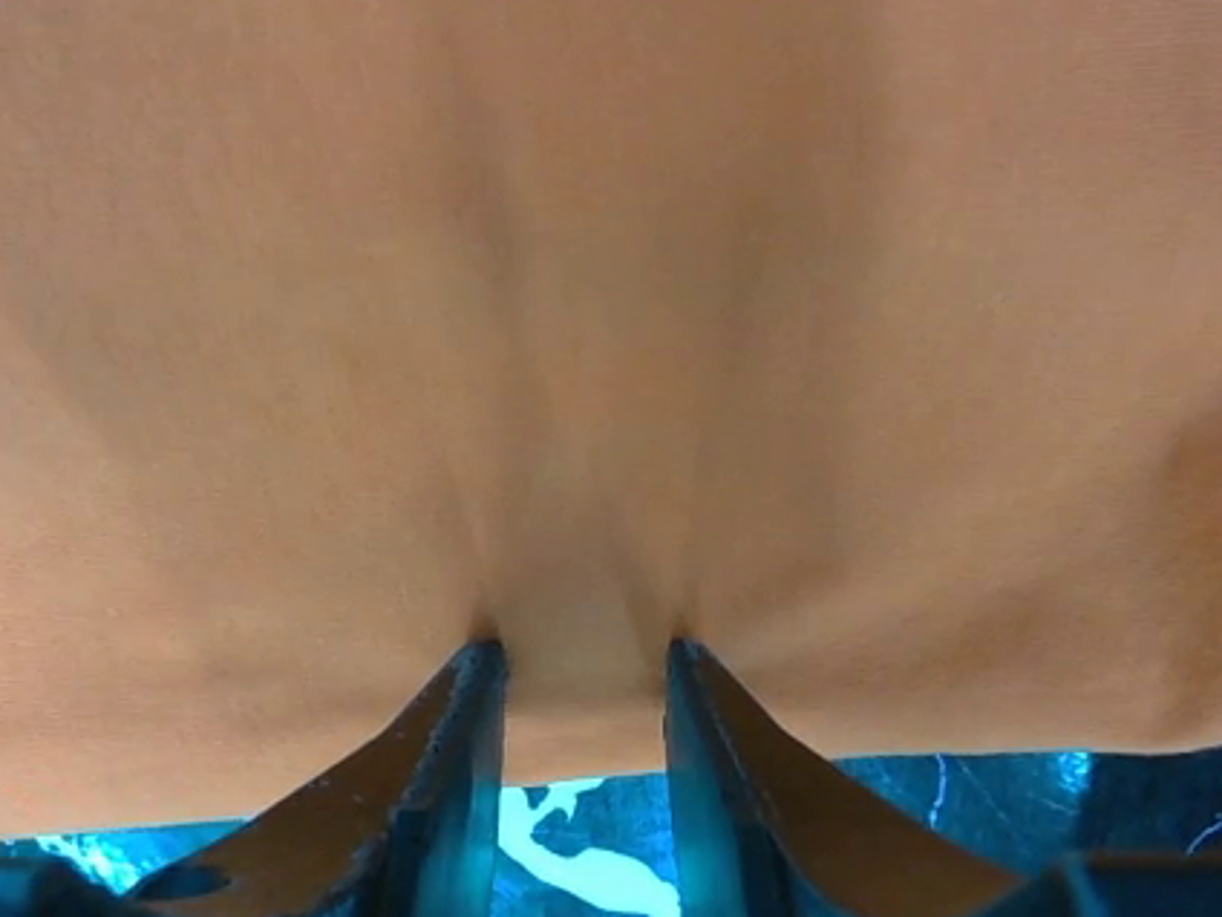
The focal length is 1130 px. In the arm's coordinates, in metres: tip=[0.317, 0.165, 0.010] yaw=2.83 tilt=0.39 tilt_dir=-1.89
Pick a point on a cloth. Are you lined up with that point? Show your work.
Cloth: at (897, 258)
Spot straight below the gripper: (577, 669)
Error right in the image ≈ 0.034 m
Error up in the image ≈ 0.056 m
Image right, in the arm's axes = (cos(yaw), sin(yaw)) = (cos(2.83), sin(2.83)) = (-0.952, 0.307)
Image up, in the arm's axes = (-sin(yaw), cos(yaw)) = (-0.307, -0.952)
Move = error right × image right + error up × image up = 0.034 × (-0.952, 0.307) + 0.056 × (-0.307, -0.952) = (-0.050, -0.043) m
Goal = tip + move = (0.317, 0.165) + (-0.050, -0.043) = (0.267, 0.122) m
Distance to move = √((-0.050)² + (-0.043)²) = 0.066 m
Lined up (within 0.02 m)? 0.066 ≥ 0.02, so no
